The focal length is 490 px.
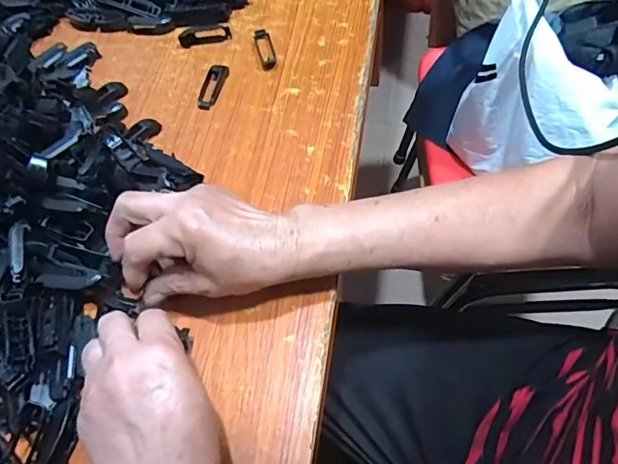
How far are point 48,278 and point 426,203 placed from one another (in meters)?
0.293

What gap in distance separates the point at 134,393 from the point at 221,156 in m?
0.247

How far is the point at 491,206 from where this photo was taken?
34.1 cm

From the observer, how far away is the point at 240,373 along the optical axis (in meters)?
0.367

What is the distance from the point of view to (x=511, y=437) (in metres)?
0.383

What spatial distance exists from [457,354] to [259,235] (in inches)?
8.85

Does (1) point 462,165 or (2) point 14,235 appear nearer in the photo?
(2) point 14,235

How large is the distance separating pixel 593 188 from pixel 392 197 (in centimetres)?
13.4

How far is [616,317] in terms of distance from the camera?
0.732 metres

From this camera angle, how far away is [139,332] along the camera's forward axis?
31.9cm

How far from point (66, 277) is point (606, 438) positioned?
374mm

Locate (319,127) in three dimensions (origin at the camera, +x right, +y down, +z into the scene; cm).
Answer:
(1.0, -9.9, 46.8)

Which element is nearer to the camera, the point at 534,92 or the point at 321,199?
the point at 321,199

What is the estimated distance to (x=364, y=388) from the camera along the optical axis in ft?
1.525

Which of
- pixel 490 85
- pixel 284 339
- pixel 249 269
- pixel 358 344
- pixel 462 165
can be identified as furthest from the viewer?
pixel 462 165

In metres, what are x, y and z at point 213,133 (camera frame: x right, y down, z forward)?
(-0.093, -0.095, 0.481)

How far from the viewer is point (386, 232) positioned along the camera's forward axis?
1.137 feet

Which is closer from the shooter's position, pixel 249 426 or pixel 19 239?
pixel 249 426

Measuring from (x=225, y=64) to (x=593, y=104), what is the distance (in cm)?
38.2

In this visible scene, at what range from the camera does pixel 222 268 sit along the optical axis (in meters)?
0.331

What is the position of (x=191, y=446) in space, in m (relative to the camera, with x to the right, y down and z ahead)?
(-0.066, 0.121, 0.279)

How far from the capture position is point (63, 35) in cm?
58.2

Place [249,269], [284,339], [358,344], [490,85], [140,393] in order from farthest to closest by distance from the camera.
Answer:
[490,85] → [358,344] → [284,339] → [249,269] → [140,393]
